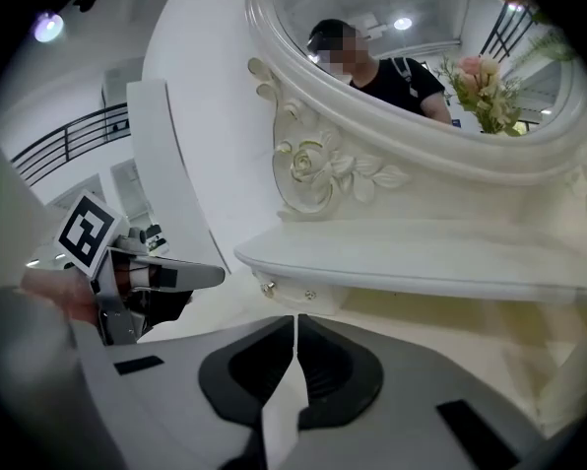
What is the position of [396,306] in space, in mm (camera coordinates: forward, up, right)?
(158, -93, 134)

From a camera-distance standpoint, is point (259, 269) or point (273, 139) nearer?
point (259, 269)

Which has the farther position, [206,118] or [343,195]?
[206,118]

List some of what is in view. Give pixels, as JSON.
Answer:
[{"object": "oval mirror", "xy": [424, 59]}, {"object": "drawer", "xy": [298, 293]}]

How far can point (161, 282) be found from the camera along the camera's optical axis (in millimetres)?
113

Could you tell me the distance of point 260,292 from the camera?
27.0cm

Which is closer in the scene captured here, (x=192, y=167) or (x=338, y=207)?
(x=338, y=207)

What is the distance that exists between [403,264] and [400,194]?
0.345ft

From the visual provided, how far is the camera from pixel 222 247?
83.2cm

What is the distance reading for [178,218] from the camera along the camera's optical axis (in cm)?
69.8

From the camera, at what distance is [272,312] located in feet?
0.712

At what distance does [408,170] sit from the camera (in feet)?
0.461

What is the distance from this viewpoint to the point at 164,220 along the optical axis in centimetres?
64.5

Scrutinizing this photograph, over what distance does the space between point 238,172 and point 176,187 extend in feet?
1.816

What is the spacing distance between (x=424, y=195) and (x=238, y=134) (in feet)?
1.380

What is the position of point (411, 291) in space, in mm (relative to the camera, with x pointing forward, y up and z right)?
(84, -39, 83)

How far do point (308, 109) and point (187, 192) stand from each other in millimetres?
828

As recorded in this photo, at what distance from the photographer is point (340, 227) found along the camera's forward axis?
0.213m
